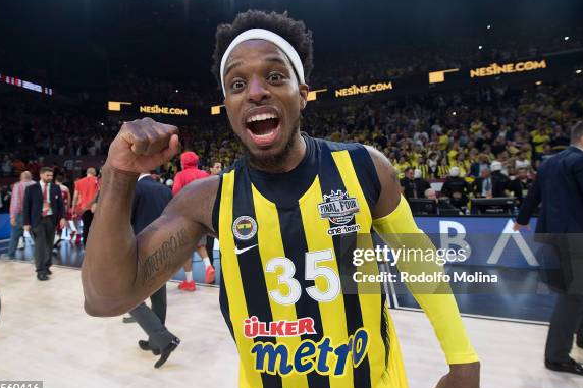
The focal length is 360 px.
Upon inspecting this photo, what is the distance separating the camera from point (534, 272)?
5620mm

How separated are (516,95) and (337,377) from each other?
656 inches

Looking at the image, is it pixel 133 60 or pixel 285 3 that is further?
pixel 133 60

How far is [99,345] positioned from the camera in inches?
146

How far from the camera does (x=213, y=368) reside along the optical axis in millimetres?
3223

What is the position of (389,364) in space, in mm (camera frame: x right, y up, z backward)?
(349, -606, -1298)

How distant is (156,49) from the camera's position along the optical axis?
2193 centimetres

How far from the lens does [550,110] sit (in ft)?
43.3

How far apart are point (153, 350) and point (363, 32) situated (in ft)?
69.3

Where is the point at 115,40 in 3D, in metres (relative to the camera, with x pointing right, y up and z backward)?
(-9.89, 8.65, -20.24)

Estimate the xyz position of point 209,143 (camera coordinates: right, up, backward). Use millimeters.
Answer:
(-4861, 3013, -21396)

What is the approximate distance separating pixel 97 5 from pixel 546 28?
817 inches

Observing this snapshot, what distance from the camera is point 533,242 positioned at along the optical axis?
4.88 meters

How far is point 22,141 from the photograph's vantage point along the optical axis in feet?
60.1

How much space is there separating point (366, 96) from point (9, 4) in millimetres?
16237

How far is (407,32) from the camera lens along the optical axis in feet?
66.0

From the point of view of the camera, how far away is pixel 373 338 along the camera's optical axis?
1233mm

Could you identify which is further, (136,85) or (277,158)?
(136,85)

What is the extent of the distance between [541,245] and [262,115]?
146 inches

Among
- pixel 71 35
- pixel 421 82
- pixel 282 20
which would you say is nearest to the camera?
pixel 282 20

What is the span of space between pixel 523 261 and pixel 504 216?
2.48ft

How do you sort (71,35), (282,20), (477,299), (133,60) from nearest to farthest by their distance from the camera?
(282,20), (477,299), (71,35), (133,60)

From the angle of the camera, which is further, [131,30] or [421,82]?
[131,30]
